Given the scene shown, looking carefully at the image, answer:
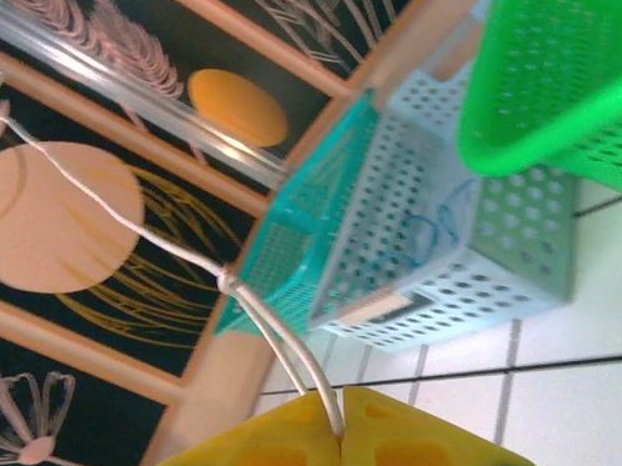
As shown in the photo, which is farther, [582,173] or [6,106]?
[6,106]

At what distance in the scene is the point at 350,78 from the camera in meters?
0.69

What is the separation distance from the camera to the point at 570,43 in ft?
1.07

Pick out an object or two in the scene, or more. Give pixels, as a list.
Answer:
- cable (182,252)
- knot (230,285)

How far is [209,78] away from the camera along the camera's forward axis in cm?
79.4

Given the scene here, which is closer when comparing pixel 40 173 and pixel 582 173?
pixel 582 173

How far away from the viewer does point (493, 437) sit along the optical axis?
0.28 meters

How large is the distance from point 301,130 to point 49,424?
575 mm

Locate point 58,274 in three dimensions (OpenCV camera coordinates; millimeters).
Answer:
(-382, 62, 755)

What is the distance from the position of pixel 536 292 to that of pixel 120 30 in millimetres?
743

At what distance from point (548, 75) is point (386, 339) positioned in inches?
8.98

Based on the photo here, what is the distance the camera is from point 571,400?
0.809 feet

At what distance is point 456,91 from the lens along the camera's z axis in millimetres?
506

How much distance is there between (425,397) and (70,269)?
0.61m

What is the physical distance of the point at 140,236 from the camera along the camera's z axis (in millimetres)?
820

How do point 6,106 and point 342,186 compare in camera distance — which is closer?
point 342,186

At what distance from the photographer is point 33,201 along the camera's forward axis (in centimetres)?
77.2

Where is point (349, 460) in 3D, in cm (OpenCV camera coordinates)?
(0.5, 3.1, 6.6)
